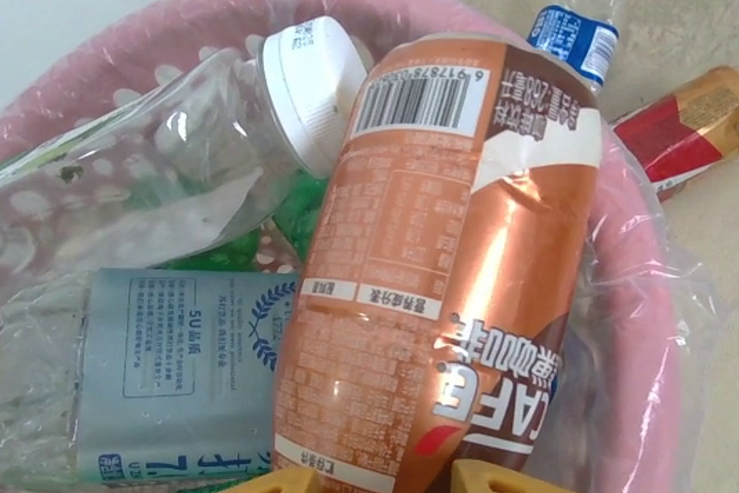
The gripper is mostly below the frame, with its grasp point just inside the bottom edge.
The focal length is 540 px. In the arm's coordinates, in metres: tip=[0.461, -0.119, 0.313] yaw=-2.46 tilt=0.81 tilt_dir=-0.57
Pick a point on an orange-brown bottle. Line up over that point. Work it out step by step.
Orange-brown bottle: pixel (417, 365)
Going straight down, the gripper lands at: (381, 485)
Error right in the picture ≈ 0.009 m
Error up in the picture ≈ 0.020 m
Picture right, in the arm's axes = (cos(yaw), sin(yaw)) = (cos(-2.46), sin(-2.46)) = (-0.777, -0.630)
Picture up, in the arm's axes = (-sin(yaw), cos(yaw)) = (0.630, -0.777)
Move = error right × picture right + error up × picture up = 0.009 × (-0.777, -0.630) + 0.020 × (0.630, -0.777) = (0.006, -0.021) m
Target = tip + move = (0.461, -0.119) + (0.006, -0.021) = (0.467, -0.140) m
Distance to move = √(0.006² + (-0.021)²) = 0.022 m
Lined up already (within 0.02 m)? 0.022 ≥ 0.02, so no
